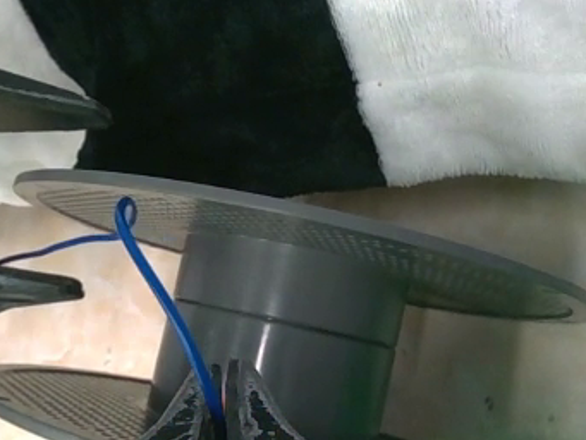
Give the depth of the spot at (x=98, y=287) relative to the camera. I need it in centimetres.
About 44.9 centimetres.

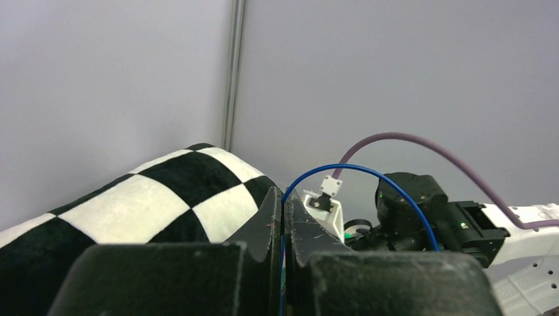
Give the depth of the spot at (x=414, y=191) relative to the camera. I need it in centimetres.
About 31.4 centimetres.

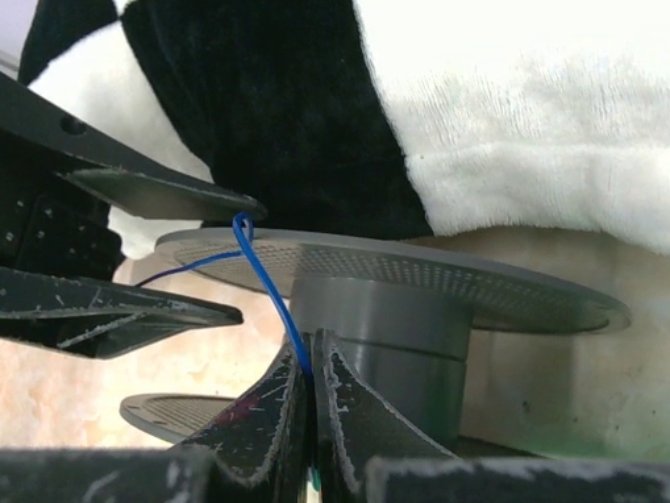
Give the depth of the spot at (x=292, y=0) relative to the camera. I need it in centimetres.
About 22.3 centimetres.

